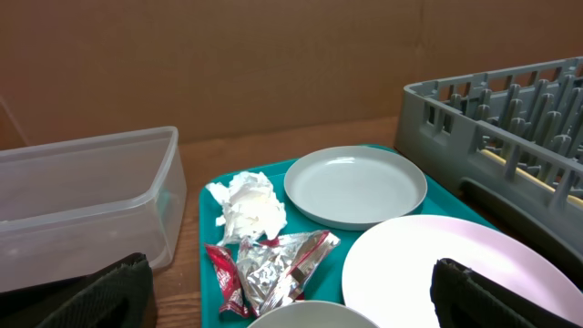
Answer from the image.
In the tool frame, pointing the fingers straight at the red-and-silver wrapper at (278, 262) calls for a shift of 1.3 centimeters left and 13.0 centimeters down.
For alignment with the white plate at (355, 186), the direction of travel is right.
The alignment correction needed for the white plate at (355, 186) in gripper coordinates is 8.8 centimeters right and 13.9 centimeters down.
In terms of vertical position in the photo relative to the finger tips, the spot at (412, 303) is further down.
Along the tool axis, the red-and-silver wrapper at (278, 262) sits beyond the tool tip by 13.6 centimeters.
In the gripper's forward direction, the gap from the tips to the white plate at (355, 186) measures 29.2 centimeters.
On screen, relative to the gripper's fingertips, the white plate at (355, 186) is higher.
